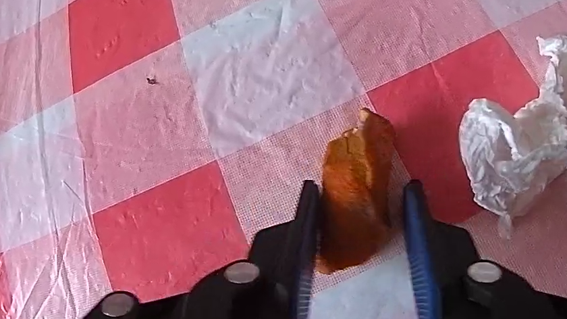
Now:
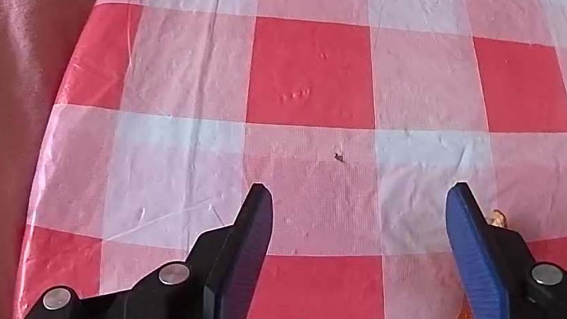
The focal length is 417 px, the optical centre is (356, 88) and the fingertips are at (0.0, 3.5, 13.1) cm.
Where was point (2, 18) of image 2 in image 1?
out of view
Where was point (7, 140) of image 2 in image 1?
out of view
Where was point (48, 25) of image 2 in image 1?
out of view
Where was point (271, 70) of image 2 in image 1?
[85, 39]
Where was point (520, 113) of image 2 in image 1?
out of view
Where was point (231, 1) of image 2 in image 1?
[49, 5]
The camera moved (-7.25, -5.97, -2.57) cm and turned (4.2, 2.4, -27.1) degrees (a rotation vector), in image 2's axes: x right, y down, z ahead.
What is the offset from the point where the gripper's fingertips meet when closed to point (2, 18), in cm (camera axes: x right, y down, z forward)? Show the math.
In image 1: out of view, so can't triangulate
Depth ~ 14.4 cm
Right of the camera ~ -17.1 cm
Down from the camera ~ -3.4 cm
From the fingertips = (right, down, depth) - fingertips = (-17.1, -3.4, 14.4) - (0.0, 3.5, 13.1) = (-17.1, -6.9, 1.3) cm
Between the fingers? no
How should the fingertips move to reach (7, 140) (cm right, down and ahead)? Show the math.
In image 1: out of view, so can't triangulate
Depth ~ 13.5 cm
Right of the camera ~ -15.4 cm
Down from the camera ~ 2.3 cm
From the fingertips = (right, down, depth) - fingertips = (-15.4, 2.3, 13.5) - (0.0, 3.5, 13.1) = (-15.4, -1.2, 0.4) cm
Between the fingers? no
